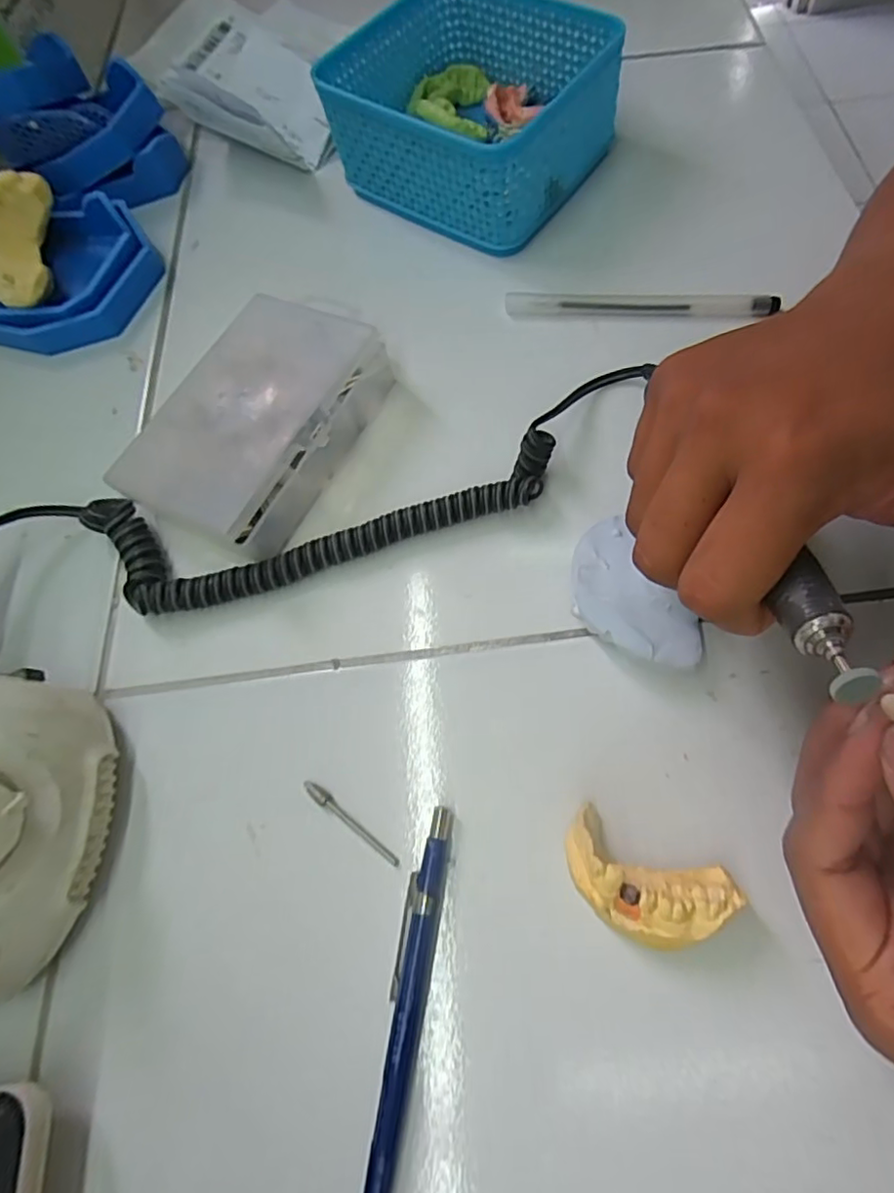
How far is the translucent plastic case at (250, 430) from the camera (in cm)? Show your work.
Opposite edges: (350, 317), (180, 528)
Real size across the line of sight: about 12.4 cm
Size in pixels = sqrt((350 - 180)^2 + (528 - 317)^2) = 271 px
Focal length: about 590 px
Depth = focal length * real size / size in pixels = 590 * 12.4 / 271 = 27.0 cm
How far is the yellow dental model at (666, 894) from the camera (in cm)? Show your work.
Opposite edges: (568, 829), (738, 912)
Real size across the line of sight: about 6.4 cm
Size in pixels = sqrt((738 - 568)^2 + (912 - 829)^2) = 189 px
Depth = focal length * real size / size in pixels = 590 * 6.4 / 189 = 20.0 cm
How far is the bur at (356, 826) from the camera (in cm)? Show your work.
Opposite edges: (305, 781), (397, 868)
Real size across the line of sight: about 4.7 cm
Size in pixels = sqrt((397 - 305)^2 + (868 - 781)^2) = 127 px
Depth = focal length * real size / size in pixels = 590 * 4.7 / 127 = 21.8 cm
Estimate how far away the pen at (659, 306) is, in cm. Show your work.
Opposite edges: (505, 306), (781, 307)
Real size across the line of sight: about 14.7 cm
Size in pixels = sqrt((781 - 505)^2 + (307 - 306)^2) = 276 px
Depth = focal length * real size / size in pixels = 590 * 14.7 / 276 = 31.4 cm
